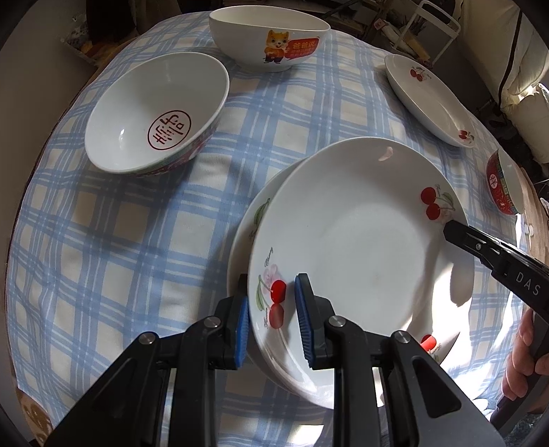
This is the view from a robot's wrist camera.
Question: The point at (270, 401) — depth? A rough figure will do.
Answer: 12 cm.

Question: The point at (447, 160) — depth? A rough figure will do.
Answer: 21 cm.

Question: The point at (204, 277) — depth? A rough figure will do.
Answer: 14 cm.

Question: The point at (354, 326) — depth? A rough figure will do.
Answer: 7 cm.

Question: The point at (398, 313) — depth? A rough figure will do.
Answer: 14 cm.

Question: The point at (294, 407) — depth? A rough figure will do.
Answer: 12 cm.

